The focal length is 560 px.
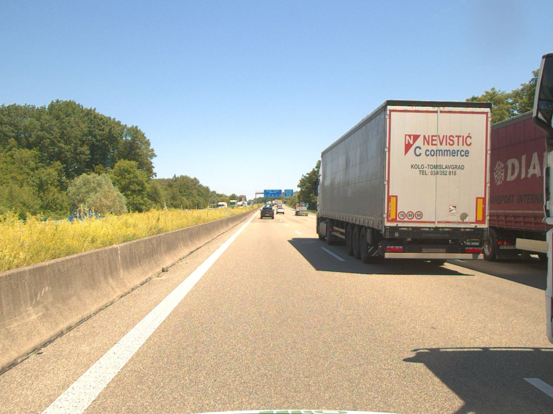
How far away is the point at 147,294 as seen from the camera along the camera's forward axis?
1031 cm

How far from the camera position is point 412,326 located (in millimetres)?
7718

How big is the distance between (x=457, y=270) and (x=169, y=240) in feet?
26.0

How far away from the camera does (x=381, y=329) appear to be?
24.5 ft

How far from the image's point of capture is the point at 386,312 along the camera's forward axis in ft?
28.7

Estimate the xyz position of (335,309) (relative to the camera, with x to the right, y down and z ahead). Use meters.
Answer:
(0.95, 1.58, 9.01)

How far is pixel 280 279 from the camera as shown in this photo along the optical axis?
1286cm

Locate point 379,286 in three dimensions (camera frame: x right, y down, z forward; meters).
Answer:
(2.16, 1.60, 11.74)

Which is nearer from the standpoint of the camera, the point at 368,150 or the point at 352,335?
the point at 352,335

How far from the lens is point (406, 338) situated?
22.9 feet

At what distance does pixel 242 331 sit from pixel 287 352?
121cm

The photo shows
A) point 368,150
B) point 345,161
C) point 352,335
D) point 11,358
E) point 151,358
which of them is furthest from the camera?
point 345,161

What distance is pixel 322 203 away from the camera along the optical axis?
86.0ft

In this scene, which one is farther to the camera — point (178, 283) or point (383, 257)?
point (383, 257)

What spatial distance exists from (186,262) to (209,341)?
10142 millimetres

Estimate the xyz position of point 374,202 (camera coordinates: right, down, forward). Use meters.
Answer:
(2.56, -0.11, 14.53)

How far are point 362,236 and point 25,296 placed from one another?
1206 cm

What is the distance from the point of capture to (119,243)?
10829mm

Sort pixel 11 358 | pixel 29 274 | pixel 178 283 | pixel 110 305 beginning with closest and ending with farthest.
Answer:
pixel 11 358
pixel 29 274
pixel 110 305
pixel 178 283

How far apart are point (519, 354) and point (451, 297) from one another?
406 centimetres

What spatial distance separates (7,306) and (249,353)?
2533mm

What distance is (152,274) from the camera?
12248mm

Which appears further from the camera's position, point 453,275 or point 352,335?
point 453,275
